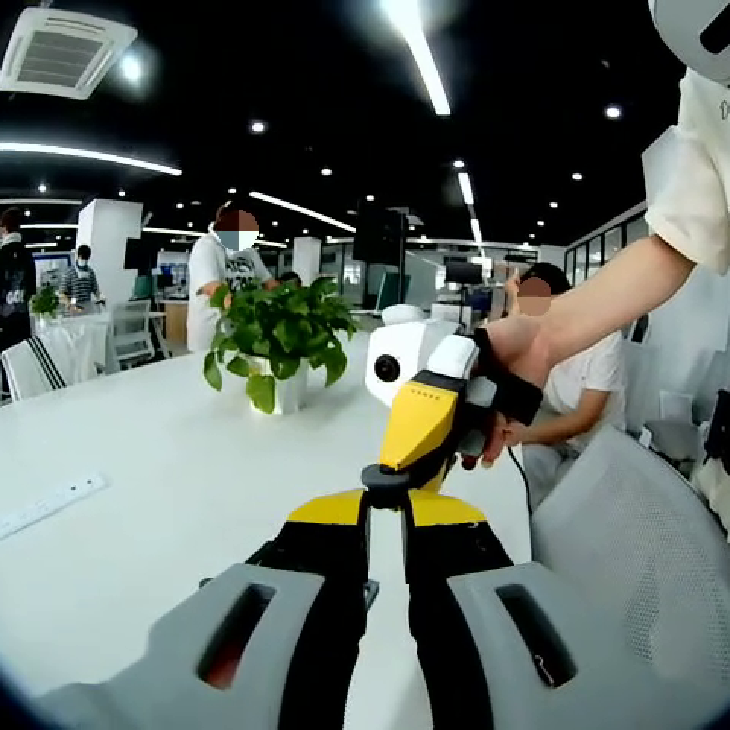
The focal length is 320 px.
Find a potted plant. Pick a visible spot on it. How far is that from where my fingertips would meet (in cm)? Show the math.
Where the fingertips would meet: pixel (388, 504), depth ≈ 11.6 cm
Potted plant: pixel (282, 330), depth ≈ 61.5 cm
Ahead = object depth - fingertip depth = 61.5 - 11.6 = 49.9 cm
Right of the fingertips ≈ -19.6 cm
Down from the fingertips ≈ -10.4 cm
Straight-line distance = sqrt(ahead^2 + right^2 + down^2) = sqrt(49.9^2 + (-19.6)^2 + (-10.4)^2) = 54.6 cm
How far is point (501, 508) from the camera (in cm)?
39.1
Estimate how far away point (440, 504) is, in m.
0.097
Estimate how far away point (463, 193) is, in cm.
455.2
